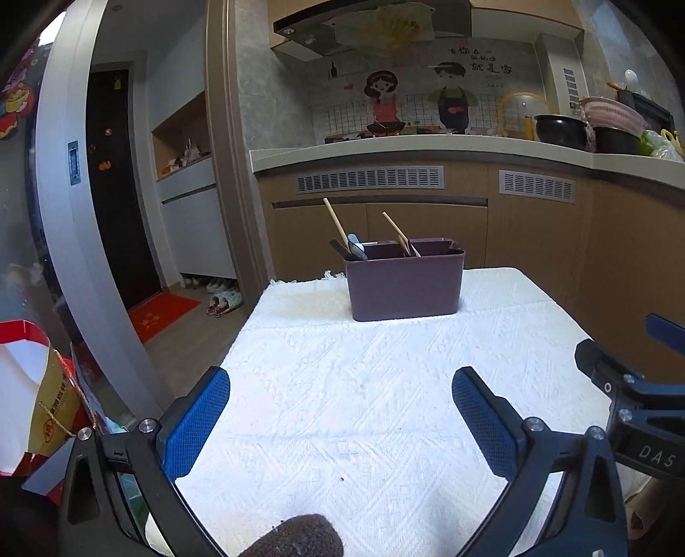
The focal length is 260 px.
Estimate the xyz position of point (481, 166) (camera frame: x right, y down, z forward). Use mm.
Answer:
(462, -410, 709)

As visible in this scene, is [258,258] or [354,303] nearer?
[354,303]

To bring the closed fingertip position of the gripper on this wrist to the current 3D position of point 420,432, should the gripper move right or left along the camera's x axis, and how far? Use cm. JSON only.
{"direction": "right", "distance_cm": 8.1}

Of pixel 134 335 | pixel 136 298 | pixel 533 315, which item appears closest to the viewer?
pixel 533 315

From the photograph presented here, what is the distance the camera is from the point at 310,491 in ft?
0.615

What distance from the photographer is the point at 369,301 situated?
0.414 metres

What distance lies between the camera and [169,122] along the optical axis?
1.416 meters

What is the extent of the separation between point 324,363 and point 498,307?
316mm

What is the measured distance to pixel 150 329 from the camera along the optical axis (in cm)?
149.8

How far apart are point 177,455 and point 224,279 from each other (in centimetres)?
204.0

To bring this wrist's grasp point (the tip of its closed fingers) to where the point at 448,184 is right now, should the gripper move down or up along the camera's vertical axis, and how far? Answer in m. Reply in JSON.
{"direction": "up", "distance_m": 0.399}

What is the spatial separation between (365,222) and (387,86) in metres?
0.916

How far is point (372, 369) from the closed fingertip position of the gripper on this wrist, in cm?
21.2

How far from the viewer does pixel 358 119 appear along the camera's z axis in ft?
4.289

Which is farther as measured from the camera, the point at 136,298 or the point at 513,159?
the point at 136,298

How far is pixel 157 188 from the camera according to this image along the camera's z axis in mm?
1723

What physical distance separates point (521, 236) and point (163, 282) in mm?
2623

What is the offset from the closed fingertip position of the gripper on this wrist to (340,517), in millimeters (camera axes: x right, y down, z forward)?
(-1, 155, 31)

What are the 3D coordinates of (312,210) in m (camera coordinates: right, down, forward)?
(-0.122, -0.338, 1.063)

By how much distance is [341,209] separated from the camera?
3.304 feet

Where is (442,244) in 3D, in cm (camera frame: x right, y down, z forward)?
(17.7, -8.4, 43.4)

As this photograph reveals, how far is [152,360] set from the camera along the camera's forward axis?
46.76 inches

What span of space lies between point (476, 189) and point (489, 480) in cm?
84.2

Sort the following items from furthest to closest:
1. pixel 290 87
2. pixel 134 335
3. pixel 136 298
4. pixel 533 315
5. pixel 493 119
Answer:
1. pixel 136 298
2. pixel 290 87
3. pixel 493 119
4. pixel 134 335
5. pixel 533 315

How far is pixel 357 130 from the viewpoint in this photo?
1347 mm

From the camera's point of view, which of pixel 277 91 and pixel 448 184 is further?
pixel 277 91

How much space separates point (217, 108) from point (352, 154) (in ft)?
2.185
